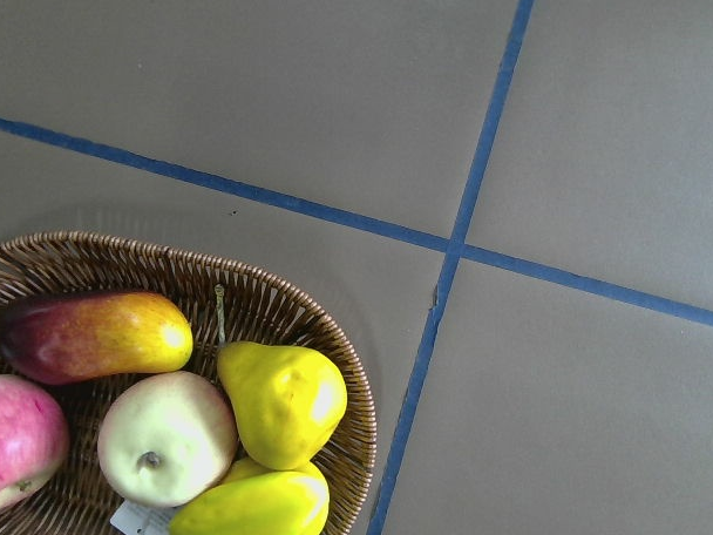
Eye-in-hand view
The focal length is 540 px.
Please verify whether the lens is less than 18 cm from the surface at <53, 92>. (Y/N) N
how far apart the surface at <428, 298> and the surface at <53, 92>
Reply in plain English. I'd say 30.7 cm.
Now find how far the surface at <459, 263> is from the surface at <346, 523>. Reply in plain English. That's roughly 19.0 cm.
